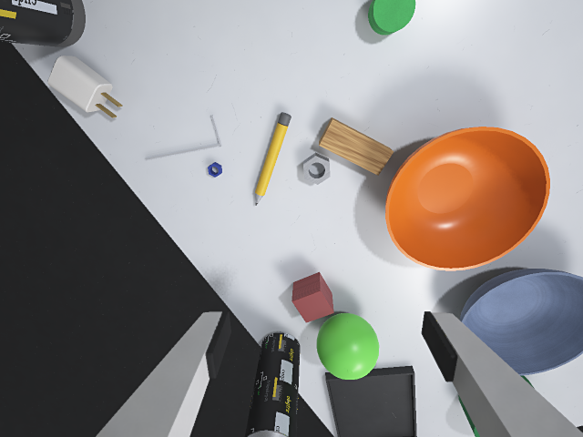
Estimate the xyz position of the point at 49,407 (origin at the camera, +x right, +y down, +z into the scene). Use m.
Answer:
(-1.407, 1.099, 1.790)

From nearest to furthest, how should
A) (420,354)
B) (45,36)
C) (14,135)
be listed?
(45,36), (420,354), (14,135)

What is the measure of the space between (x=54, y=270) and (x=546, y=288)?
1673 mm

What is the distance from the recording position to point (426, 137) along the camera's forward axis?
0.296 metres

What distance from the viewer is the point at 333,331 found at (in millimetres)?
348

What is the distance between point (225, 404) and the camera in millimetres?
1683

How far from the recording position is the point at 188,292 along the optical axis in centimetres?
136.0

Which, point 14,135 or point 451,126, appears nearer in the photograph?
point 451,126

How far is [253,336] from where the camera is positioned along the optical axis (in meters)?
0.423

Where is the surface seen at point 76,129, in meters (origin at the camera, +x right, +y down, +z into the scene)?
(-0.752, -0.310, 1.074)

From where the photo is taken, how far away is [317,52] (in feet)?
0.888

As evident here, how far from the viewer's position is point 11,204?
121.9 cm

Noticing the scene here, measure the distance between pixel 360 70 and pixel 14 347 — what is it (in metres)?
2.135

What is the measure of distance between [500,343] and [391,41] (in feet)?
1.216

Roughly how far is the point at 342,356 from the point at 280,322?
0.103 meters

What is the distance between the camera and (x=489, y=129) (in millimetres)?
244

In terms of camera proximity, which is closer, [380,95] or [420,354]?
[380,95]
